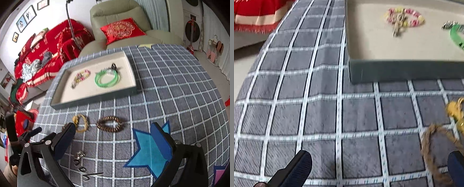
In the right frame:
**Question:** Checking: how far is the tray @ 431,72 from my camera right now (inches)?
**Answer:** 6.5

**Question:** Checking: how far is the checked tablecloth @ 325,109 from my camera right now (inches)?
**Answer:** 6.5

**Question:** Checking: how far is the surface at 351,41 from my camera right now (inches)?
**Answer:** 8.6

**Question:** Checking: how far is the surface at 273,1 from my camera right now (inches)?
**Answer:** 27.9

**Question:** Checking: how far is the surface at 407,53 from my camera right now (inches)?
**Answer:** 8.0

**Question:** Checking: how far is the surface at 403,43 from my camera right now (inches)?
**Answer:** 8.4

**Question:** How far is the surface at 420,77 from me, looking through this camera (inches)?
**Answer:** 6.8

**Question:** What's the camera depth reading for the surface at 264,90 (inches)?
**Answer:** 7.2

